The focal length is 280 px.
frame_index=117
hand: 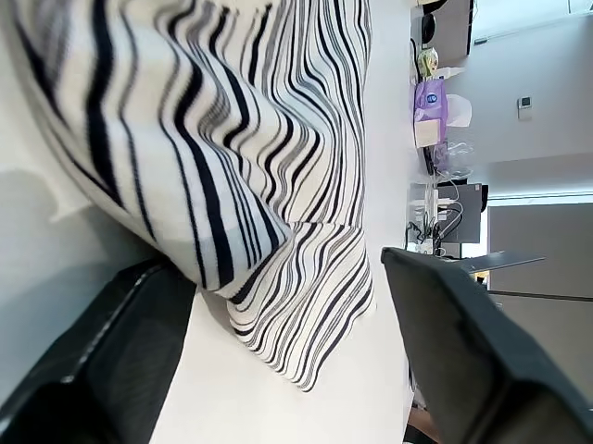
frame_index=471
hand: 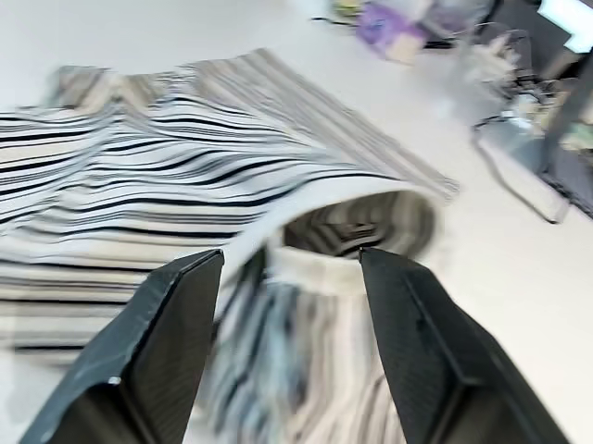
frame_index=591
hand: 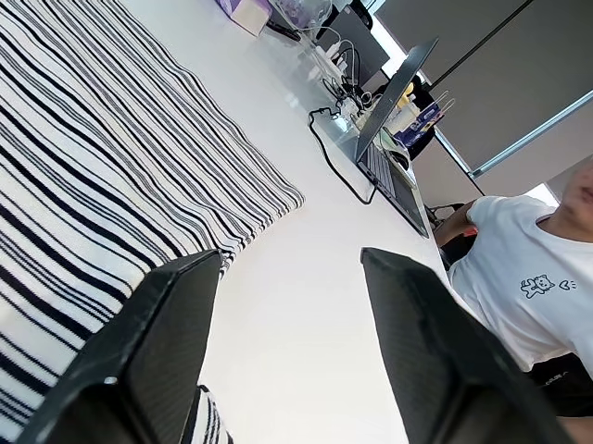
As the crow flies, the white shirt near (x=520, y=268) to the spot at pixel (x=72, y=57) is 89.6 cm.
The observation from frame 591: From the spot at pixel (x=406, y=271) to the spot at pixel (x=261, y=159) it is 24.8 cm.
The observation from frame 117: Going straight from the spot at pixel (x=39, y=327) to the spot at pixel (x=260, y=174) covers 7.6 cm.
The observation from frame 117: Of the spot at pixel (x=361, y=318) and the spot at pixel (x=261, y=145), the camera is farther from the spot at pixel (x=361, y=318).
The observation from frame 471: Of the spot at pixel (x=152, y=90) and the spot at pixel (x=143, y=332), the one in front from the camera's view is the spot at pixel (x=143, y=332).
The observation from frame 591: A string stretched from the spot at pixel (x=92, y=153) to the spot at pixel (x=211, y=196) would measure 7.6 cm.
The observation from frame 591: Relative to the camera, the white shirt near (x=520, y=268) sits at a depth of 69.6 cm.
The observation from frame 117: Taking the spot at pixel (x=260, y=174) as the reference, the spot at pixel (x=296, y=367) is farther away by 4.4 cm.
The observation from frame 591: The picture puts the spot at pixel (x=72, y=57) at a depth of 19.5 cm.
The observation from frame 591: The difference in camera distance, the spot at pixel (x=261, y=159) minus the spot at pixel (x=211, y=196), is 8.2 cm.
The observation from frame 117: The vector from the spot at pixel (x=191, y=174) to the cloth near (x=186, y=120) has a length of 1.5 cm.
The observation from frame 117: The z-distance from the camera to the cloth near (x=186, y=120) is 7.4 cm.
